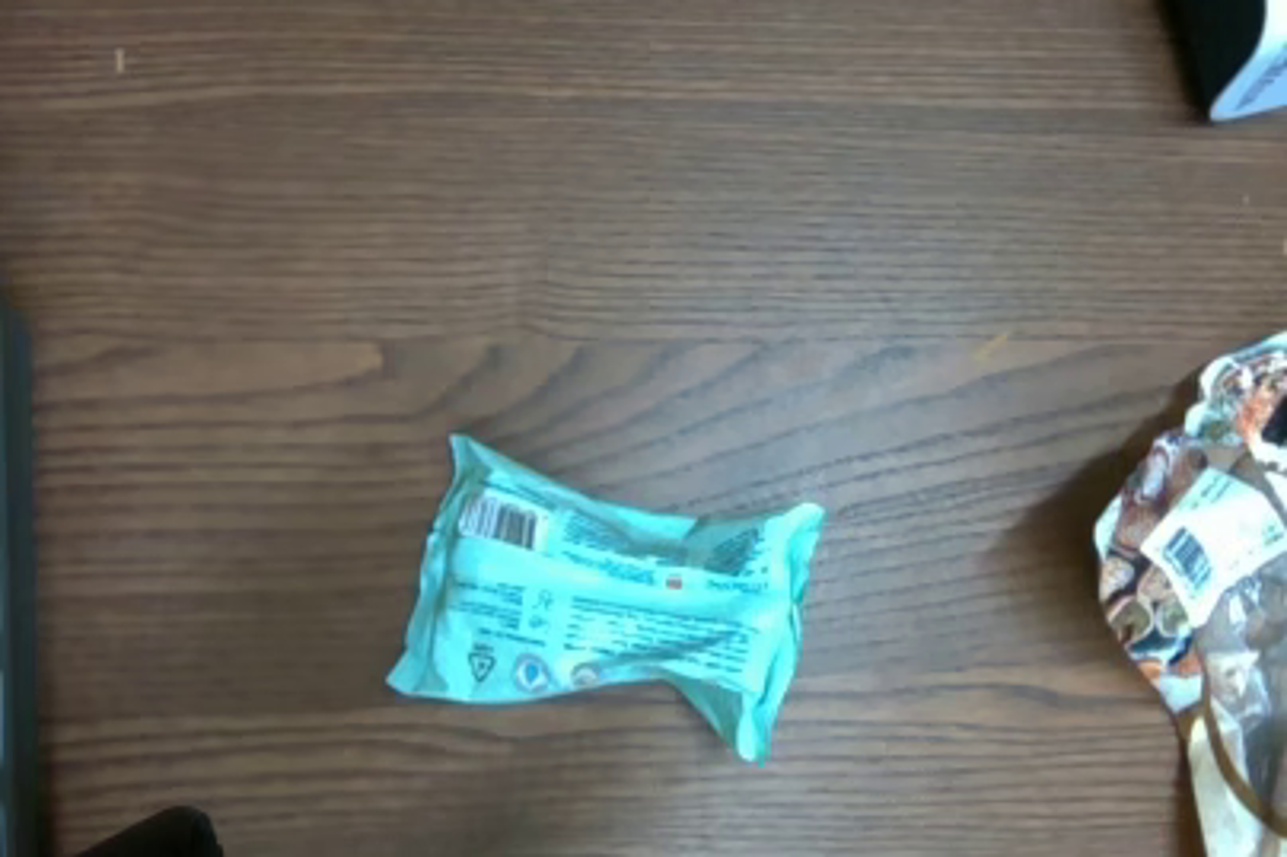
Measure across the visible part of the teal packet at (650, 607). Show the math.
Physical size ≈ 12.3 cm
Opposite edges: (424, 563), (799, 637)
Apparent size = √((799 − 424)² + (637 − 563)²) = 382 px
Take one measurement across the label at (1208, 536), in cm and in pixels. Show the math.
Physical size ≈ 3.4 cm
Opposite edges: (1180, 504), (1243, 576)
Apparent size = √((1243 − 1180)² + (576 − 504)²) = 96 px
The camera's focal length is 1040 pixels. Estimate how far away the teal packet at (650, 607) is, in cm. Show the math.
Depth = focal length × physical size ÷ apparent size = 1040 × 12.3 ÷ 382 = 33.5 cm
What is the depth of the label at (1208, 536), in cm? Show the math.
Depth = focal length × physical size ÷ apparent size = 1040 × 3.4 ÷ 96 = 36.8 cm
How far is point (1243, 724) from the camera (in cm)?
37.8
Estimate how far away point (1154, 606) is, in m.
0.358
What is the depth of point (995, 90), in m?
0.394
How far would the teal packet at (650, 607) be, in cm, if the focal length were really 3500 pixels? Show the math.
Depth = focal length × physical size ÷ apparent size = 3500 × 12.3 ÷ 382 = 112.7 cm
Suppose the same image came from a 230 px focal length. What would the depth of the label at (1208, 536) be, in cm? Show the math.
Depth = focal length × physical size ÷ apparent size = 230 × 3.4 ÷ 96 = 8.1 cm
